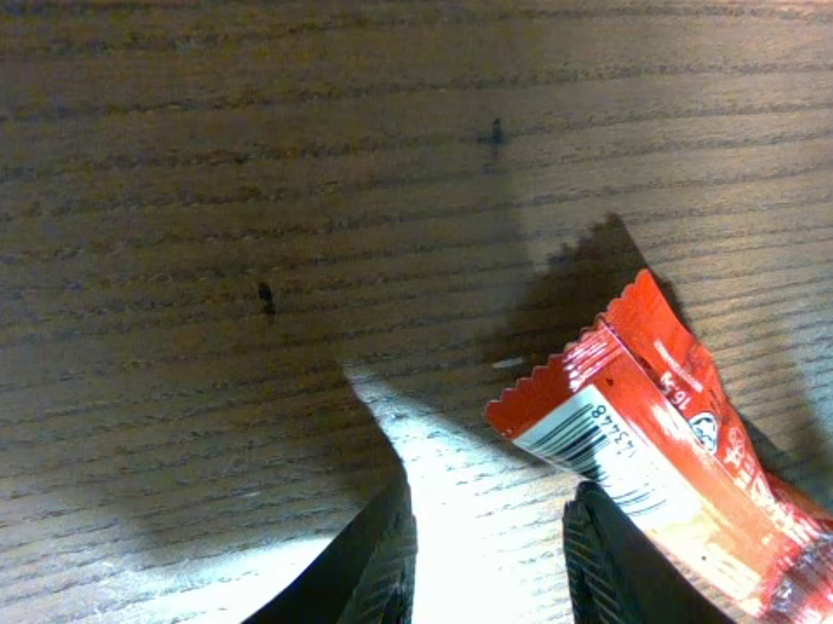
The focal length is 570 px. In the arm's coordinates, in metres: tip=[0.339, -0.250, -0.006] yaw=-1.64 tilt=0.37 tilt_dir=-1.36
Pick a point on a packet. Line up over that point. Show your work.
Packet: pixel (622, 413)
Spot straight below the gripper: (470, 494)
Gap right in the picture: about 0.020 m
Gap up in the picture: about 0.020 m
Picture right, in the arm's axes = (cos(yaw), sin(yaw)) = (cos(-1.64), sin(-1.64)) = (-0.069, -0.998)
Picture up, in the arm's axes = (-sin(yaw), cos(yaw)) = (0.998, -0.069)
Move = gap right * picture right + gap up * picture up = 0.020 * (-0.069, -0.998) + 0.020 * (0.998, -0.069) = (0.019, -0.021) m
Goal = tip + move = (0.339, -0.250) + (0.019, -0.021) = (0.358, -0.271) m
Distance to move = sqrt(0.019^2 + (-0.021)^2) = 0.028 m
Lined up already (within 0.02 m)? 0.028 >= 0.02, so no
